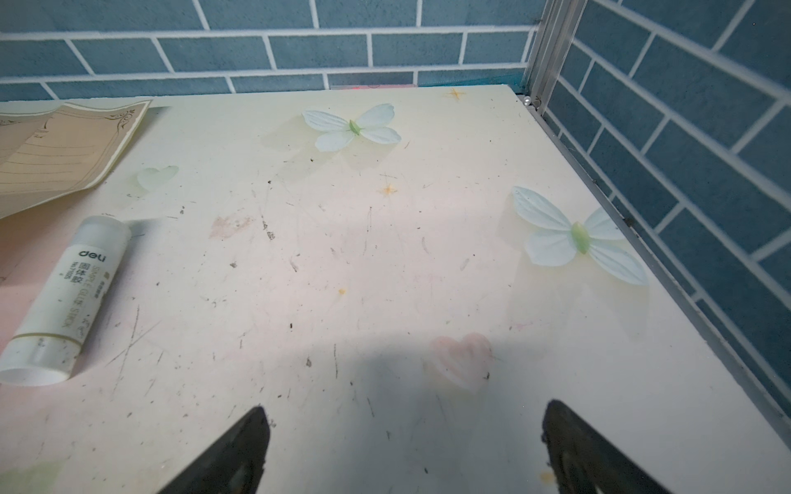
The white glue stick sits 19.4 centimetres from the gripper's fingertips.
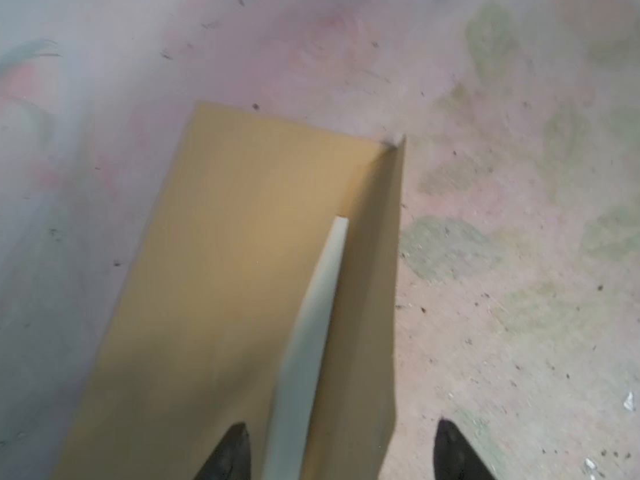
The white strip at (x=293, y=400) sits 7.9 centimetres from the gripper's fingertips.
